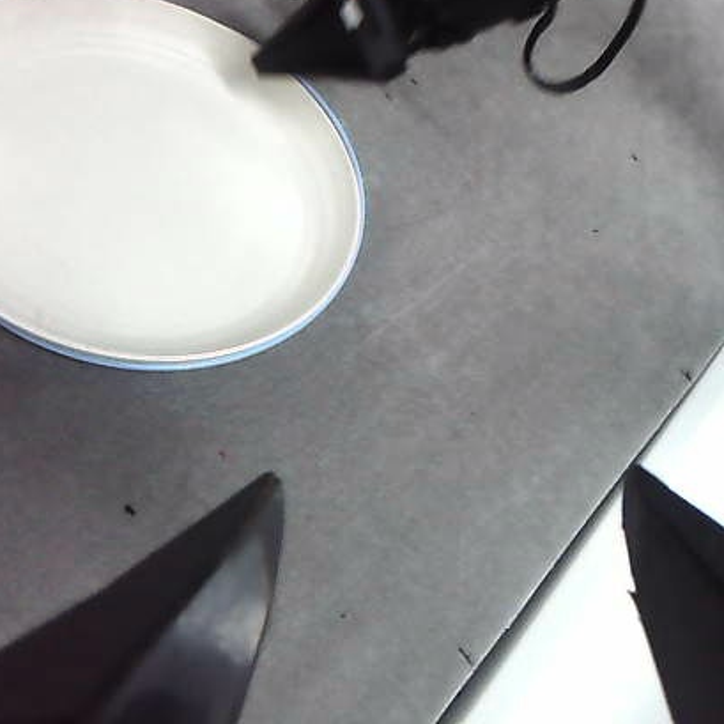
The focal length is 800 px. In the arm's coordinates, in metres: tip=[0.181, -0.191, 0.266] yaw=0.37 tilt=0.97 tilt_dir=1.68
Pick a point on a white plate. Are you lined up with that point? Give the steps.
White plate: pixel (115, 167)
Spot straight below the gripper: (235, 690)
Gap right in the picture ≈ -0.092 m
Gap up in the picture ≈ 0.222 m
Picture right, in the arm's axes = (cos(yaw), sin(yaw)) = (cos(0.37), sin(0.37)) = (0.932, 0.362)
Picture up, in the arm's axes = (-sin(yaw), cos(yaw)) = (-0.362, 0.932)
Move = gap right · picture right + gap up · picture up = -0.092 · (0.932, 0.362) + 0.222 · (-0.362, 0.932) = (-0.166, 0.174) m
Goal = tip + move = (0.181, -0.191) + (-0.166, 0.174) = (0.015, -0.017) m
Distance to move = √((-0.166)² + 0.174²) = 0.240 m
Lined up (within 0.02 m)? 0.240 ≥ 0.02, so no
